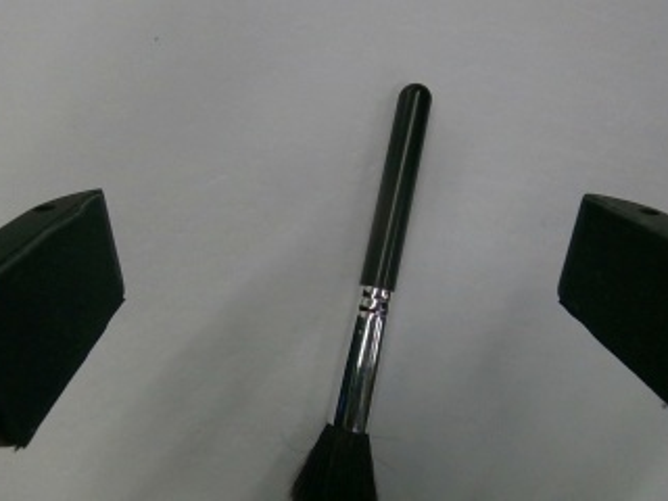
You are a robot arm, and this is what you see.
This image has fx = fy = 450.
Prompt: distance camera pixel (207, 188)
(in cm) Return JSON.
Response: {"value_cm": 16.3}

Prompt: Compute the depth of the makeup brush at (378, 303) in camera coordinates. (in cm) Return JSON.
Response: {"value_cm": 15.6}

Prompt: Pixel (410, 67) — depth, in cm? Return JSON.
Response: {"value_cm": 17.1}

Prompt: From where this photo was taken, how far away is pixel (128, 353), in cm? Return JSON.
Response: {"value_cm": 15.4}

